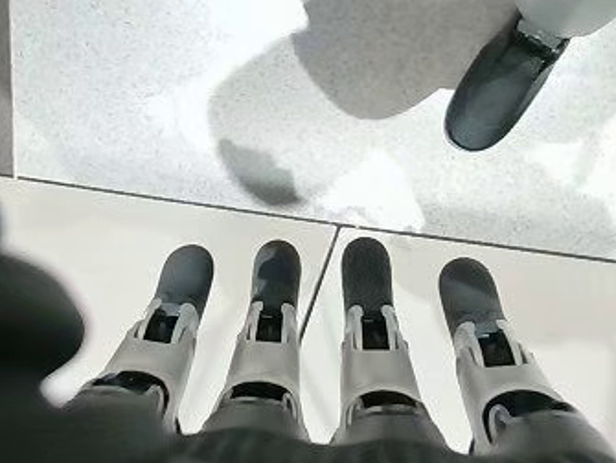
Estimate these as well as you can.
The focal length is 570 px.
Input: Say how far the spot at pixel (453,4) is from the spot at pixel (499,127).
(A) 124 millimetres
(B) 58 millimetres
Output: A
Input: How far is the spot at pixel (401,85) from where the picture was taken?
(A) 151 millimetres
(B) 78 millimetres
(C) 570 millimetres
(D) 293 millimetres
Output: C
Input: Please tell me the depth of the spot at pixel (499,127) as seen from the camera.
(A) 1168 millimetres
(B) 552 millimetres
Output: B
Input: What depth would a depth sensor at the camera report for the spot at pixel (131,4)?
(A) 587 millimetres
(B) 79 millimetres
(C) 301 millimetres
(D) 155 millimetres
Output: A
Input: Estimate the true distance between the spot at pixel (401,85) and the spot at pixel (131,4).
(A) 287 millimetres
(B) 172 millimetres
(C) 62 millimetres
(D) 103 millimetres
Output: A
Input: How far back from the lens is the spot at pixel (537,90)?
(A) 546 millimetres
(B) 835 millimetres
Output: A
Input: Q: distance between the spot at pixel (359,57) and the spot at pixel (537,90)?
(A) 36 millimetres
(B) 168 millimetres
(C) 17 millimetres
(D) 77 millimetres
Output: B
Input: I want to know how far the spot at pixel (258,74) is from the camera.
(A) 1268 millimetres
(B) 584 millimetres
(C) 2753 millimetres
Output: B
